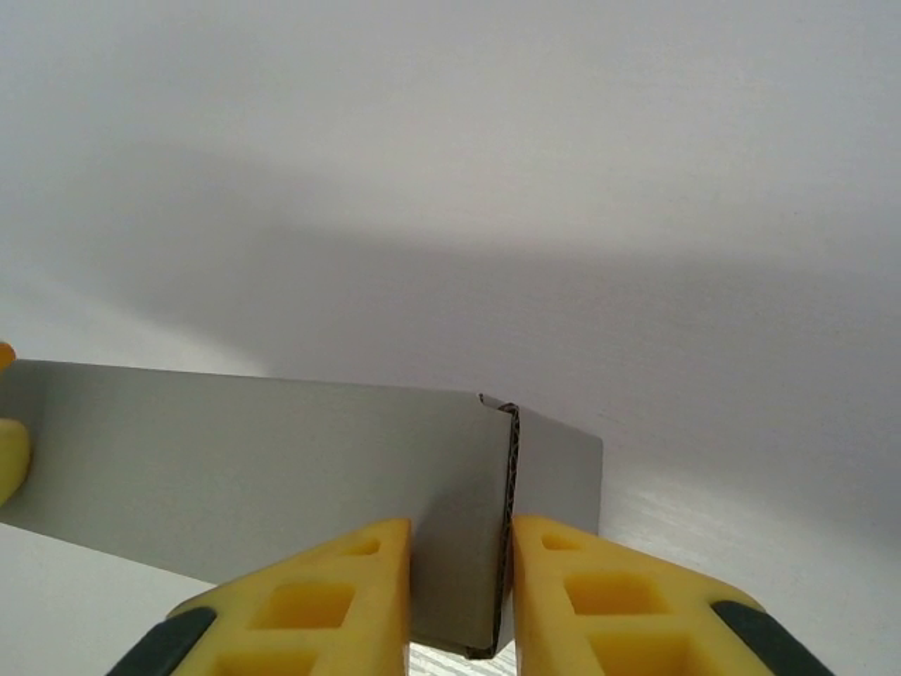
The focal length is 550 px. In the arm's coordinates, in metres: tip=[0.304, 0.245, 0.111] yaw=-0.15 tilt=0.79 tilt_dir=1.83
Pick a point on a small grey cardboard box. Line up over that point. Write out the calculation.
Small grey cardboard box: at (194, 475)
Where the gripper would land: (459, 546)
Gap right in the picture ~ -0.067 m
Gap up in the picture ~ 0.012 m
Picture right, in the arm's axes = (cos(yaw), sin(yaw)) = (cos(-0.15), sin(-0.15)) = (0.989, -0.149)
Picture up, in the arm's axes = (-sin(yaw), cos(yaw)) = (0.149, 0.989)
Move = gap right * picture right + gap up * picture up = -0.067 * (0.989, -0.149) + 0.012 * (0.149, 0.989) = (-0.064, 0.022) m
New position = tip + move = (0.304, 0.245) + (-0.064, 0.022) = (0.240, 0.267) m
Distance to move = sqrt((-0.064)**2 + 0.022**2) = 0.068 m
Lined up to begin with (within 0.02 m)? 0.068 >= 0.02, so no
